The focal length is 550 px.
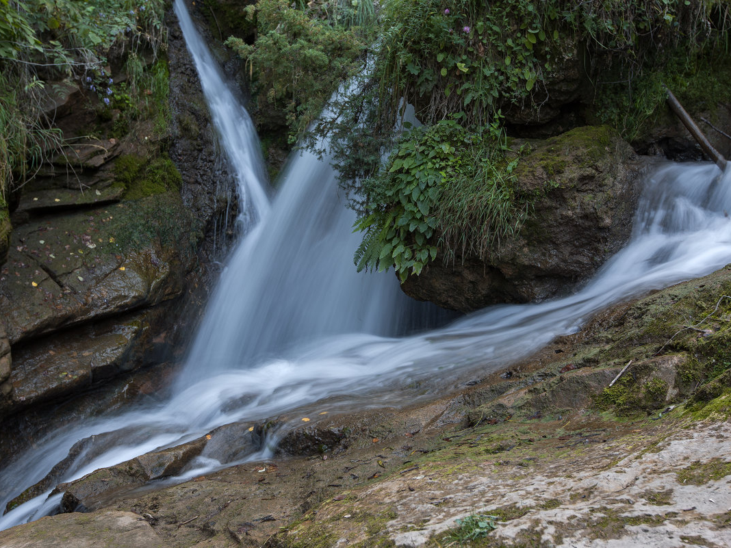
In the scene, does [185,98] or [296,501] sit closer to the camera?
[296,501]

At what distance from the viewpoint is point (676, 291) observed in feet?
12.1

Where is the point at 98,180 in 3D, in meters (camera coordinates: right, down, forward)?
(-3.07, -1.07, 6.27)

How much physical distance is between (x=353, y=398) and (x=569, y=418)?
186cm

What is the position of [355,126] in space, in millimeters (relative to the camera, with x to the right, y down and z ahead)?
(-108, -1593, 5933)

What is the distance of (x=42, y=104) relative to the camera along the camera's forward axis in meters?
5.81

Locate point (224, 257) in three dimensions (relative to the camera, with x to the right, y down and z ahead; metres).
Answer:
(-1.89, -0.22, 7.35)

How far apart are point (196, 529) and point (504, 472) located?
1.52 meters

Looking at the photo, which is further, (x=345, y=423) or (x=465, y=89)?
(x=465, y=89)

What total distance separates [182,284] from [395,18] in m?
3.81

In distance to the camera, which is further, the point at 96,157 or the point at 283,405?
the point at 96,157

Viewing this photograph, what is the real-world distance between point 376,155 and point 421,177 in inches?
31.0

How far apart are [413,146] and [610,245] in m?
2.11

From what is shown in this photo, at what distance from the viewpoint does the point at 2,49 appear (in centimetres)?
520

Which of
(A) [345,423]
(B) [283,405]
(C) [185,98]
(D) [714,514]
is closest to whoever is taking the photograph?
(D) [714,514]

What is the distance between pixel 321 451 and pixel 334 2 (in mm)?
6362

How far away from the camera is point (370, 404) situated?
398 centimetres

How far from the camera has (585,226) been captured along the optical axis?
5.20 metres

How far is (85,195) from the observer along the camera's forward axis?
241 inches

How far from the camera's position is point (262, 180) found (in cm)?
807

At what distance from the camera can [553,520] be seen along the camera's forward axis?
171cm

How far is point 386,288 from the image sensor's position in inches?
270

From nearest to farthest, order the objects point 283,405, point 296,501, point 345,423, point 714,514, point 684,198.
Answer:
1. point 714,514
2. point 296,501
3. point 345,423
4. point 283,405
5. point 684,198
